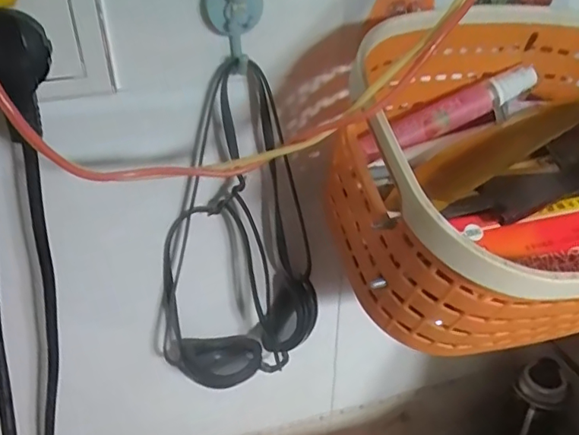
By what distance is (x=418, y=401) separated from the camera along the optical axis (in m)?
0.519

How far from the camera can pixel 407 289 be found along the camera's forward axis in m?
0.249

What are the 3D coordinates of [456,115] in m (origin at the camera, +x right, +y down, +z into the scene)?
(0.101, -0.062, 0.333)

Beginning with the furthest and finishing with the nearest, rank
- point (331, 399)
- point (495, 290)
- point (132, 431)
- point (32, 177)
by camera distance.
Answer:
point (331, 399)
point (132, 431)
point (32, 177)
point (495, 290)

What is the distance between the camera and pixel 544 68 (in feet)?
1.149

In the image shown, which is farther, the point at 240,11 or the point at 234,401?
the point at 234,401

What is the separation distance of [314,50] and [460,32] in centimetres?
8.7

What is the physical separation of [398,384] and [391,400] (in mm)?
19

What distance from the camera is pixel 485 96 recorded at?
0.335m

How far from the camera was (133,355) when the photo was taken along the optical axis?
38.7cm

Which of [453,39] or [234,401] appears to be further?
[234,401]

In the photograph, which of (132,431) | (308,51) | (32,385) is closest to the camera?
(308,51)

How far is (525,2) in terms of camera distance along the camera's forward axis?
33.7 centimetres

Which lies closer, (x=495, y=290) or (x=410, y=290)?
(x=495, y=290)

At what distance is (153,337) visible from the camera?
0.382 metres

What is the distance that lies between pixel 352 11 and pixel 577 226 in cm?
16.6

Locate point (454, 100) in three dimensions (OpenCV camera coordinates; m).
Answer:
(0.099, -0.071, 0.332)

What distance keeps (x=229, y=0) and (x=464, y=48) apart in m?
0.150

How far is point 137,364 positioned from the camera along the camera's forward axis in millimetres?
393

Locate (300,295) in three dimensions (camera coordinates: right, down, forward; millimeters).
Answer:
(7, 52, 370)

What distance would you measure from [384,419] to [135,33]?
0.393 m

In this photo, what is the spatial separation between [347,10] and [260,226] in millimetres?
145

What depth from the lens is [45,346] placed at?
1.168 feet
